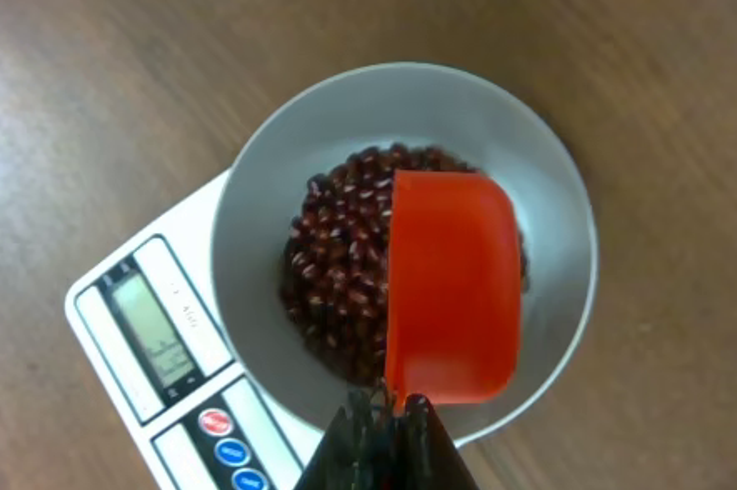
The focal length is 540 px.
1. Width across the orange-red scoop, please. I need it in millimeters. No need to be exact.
26
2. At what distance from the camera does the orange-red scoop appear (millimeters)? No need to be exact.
110
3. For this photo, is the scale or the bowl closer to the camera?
bowl
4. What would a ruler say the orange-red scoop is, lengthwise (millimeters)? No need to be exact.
48
